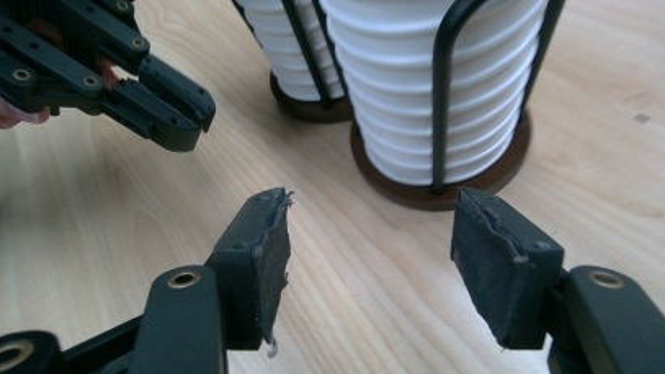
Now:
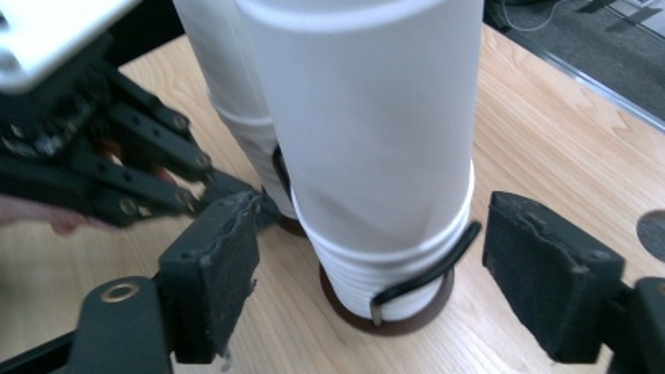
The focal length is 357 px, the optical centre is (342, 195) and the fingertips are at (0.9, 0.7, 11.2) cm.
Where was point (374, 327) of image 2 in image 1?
[434, 194]
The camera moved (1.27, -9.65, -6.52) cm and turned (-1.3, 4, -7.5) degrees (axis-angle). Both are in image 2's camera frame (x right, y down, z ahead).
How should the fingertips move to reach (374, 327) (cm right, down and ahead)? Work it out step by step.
Match in image 1: (434, 194)
Lens distortion: small
Without the rotation = (434, 194) rotated by (1.3, -4, 7.5) degrees = (408, 196)
Shift in y = 196 - 327 = -131 px
Pixels from centre = 196 - 195 = 1 px
Depth = (focal length * move down - pixels from centre * move ahead) / shift = (357 * (-9.65) - 1 * (-6.52)) / (-131) = (-3445.05 - (-6.52)) / (-131) = -3438.53 / (-131) = 26.2 cm
Right of the camera = (x - centre x) * depth / focal length = (374 - 342) * 26.2 / 357 = 2.3 cm
Down from the camera = (y - centre y) * depth / focal length = (327 - 195) * 26.2 / 357 = 9.7 cm
From the fingertips = (right, down, depth) - fingertips = (2.3, 9.7, 26.2) - (0.9, 0.7, 11.2) = (1.4, 9.0, 15.0) cm
Would closing now pinch that exact spot? no
